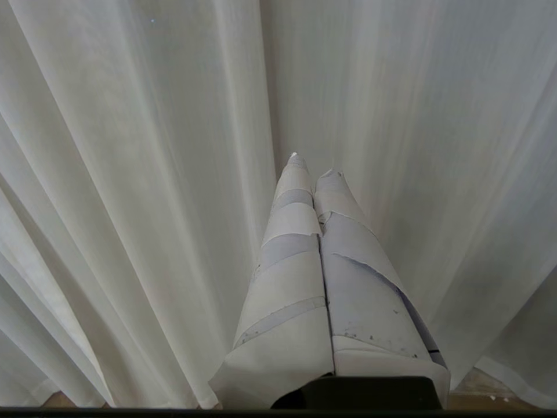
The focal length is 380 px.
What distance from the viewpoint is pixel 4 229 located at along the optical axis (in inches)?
19.70

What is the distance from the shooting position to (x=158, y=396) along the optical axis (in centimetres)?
85.2

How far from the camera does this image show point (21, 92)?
1.305ft

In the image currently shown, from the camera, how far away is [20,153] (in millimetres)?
441

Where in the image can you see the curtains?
(82,203)

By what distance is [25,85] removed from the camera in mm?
394

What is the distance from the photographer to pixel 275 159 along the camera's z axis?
0.50 meters

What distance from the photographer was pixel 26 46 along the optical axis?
0.37 m

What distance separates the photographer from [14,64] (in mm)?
380
